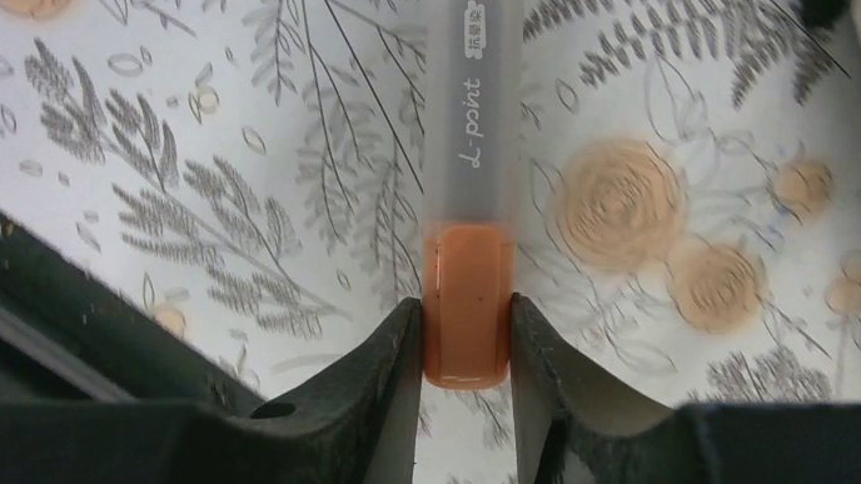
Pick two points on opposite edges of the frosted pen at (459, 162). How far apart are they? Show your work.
True size ≈ 2.3 cm
Endpoints: (424, 162), (518, 163)
Apparent size = √((518 - 424)² + (163 - 162)²) = 94 px
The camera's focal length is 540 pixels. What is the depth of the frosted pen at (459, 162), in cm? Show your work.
Depth = focal length × true size / apparent size = 540 × 2.3 / 94 = 13.2 cm
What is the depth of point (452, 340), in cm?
13.3
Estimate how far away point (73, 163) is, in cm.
15.2
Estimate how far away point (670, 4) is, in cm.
15.1
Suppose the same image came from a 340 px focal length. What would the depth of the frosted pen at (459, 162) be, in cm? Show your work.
Depth = focal length × true size / apparent size = 340 × 2.3 / 94 = 8.3 cm
